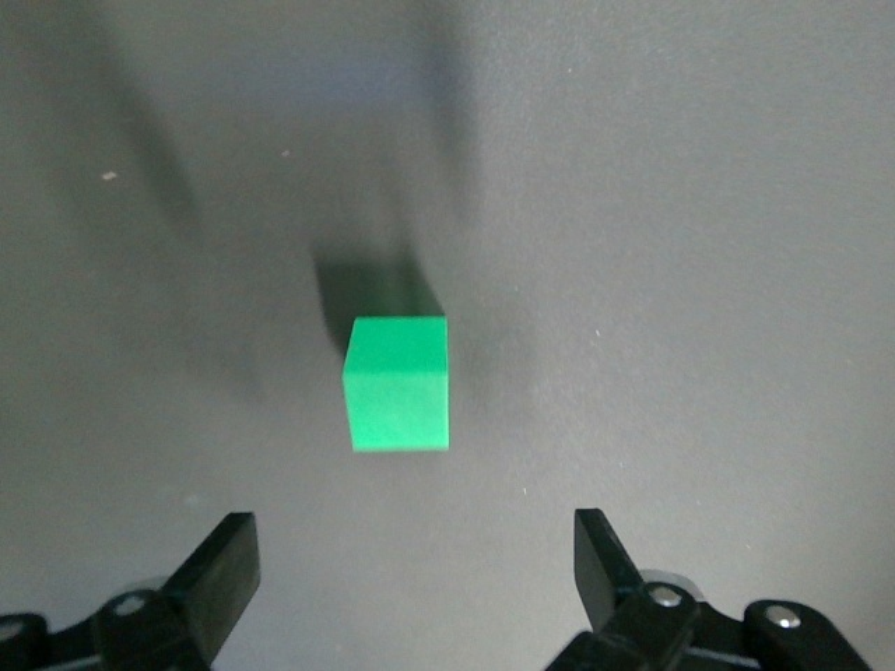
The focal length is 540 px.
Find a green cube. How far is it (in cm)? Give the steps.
Location: (396, 362)
Opposite edges: (395, 318), (395, 449)
Apparent size = 449 - 318 = 131 px
Real size ≈ 4.8 cm
Depth = focal length * real size / apparent size = 540 * 4.8 / 131 = 19.8 cm
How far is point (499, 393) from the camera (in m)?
0.226
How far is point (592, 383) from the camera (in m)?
0.224
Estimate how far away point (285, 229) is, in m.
0.183
